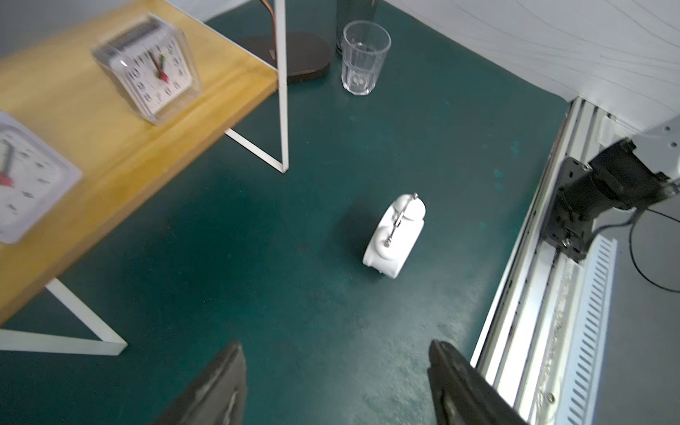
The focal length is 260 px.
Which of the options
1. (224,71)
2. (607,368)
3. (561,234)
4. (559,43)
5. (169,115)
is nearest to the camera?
(169,115)

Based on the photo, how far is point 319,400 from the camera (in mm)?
296

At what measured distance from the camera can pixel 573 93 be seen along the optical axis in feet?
1.967

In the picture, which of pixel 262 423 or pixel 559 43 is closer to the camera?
pixel 262 423

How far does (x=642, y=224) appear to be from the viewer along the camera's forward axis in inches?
18.16

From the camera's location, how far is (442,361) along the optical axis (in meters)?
0.087

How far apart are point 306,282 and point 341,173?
0.568ft

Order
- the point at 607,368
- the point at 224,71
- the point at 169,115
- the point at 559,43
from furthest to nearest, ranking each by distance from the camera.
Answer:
the point at 559,43 > the point at 607,368 > the point at 224,71 > the point at 169,115

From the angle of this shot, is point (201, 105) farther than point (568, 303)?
No

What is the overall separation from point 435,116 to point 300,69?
0.273 meters

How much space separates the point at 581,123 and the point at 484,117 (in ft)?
0.738

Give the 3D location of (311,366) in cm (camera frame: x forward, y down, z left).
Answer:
(30.9, 16.9, 3.4)

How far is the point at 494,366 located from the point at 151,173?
42.7 cm

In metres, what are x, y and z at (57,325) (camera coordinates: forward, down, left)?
(0.292, 0.117, 0.313)

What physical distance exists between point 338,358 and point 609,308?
1.332 ft

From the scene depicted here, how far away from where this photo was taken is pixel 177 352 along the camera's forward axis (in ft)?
0.975

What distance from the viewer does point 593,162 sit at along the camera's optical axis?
0.383 m

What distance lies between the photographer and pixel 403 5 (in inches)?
26.49

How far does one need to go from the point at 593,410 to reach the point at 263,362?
1.337 ft

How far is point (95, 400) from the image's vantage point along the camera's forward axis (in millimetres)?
271

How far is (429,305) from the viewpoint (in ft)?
1.172

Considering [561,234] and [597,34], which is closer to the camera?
[561,234]

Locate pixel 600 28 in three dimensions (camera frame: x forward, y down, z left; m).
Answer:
(0.507, -0.338, -0.514)
